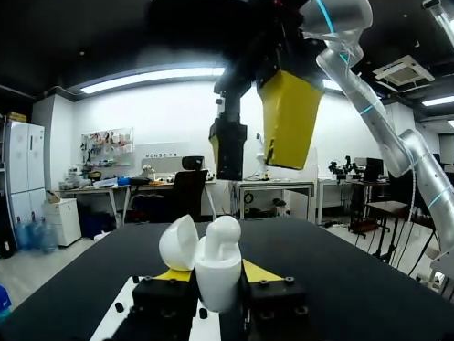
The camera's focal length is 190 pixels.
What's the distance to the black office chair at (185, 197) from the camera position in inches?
84.6 inches
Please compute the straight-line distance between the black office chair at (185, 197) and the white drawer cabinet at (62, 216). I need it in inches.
68.5 inches
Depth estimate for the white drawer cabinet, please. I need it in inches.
74.3 inches
